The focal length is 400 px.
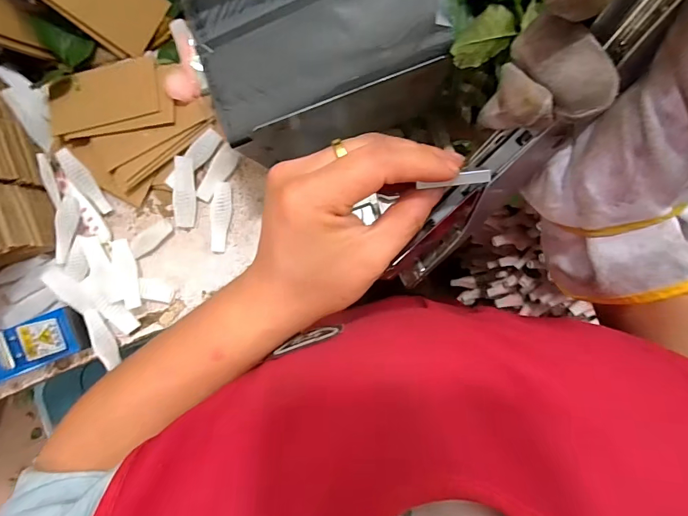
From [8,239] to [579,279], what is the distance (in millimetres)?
562

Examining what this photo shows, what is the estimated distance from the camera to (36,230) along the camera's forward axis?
494 mm

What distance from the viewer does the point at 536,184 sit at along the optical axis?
207 mm

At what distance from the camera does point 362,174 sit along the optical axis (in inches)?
6.62

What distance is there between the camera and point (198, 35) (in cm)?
34.4

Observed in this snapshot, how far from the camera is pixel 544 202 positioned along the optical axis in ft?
0.68

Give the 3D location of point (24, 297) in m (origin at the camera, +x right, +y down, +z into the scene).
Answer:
(-0.441, 0.055, 0.552)

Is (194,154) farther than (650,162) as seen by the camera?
Yes

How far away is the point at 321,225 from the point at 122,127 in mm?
453

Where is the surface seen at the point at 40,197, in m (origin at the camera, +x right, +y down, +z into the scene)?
(-0.390, -0.078, 0.514)

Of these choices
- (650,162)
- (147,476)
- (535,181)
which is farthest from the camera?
(535,181)

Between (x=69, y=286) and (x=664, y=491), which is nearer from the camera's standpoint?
(x=664, y=491)

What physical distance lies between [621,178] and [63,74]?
61.1 cm

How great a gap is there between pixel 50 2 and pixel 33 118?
0.14 meters

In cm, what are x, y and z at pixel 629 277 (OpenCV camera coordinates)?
(14.0, 1.0, 19.7)

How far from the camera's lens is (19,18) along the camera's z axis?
19.20 inches

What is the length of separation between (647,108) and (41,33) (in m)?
0.65

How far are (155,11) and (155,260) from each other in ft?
1.03

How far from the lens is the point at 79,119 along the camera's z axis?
0.51 metres

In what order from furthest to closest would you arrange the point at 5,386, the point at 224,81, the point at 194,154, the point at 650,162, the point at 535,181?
the point at 5,386
the point at 194,154
the point at 224,81
the point at 535,181
the point at 650,162

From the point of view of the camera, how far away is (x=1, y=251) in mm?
446

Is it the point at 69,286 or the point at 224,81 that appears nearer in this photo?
the point at 224,81

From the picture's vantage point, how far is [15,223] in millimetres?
468
